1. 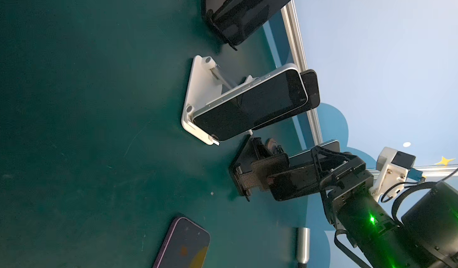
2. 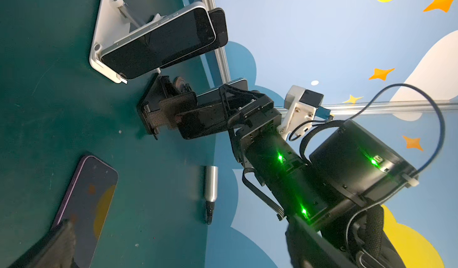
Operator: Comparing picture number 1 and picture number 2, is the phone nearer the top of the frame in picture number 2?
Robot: Yes
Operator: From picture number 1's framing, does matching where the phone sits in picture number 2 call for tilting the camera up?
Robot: No
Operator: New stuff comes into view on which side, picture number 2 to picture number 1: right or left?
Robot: Left
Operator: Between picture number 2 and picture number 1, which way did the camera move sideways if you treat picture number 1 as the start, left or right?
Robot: Right
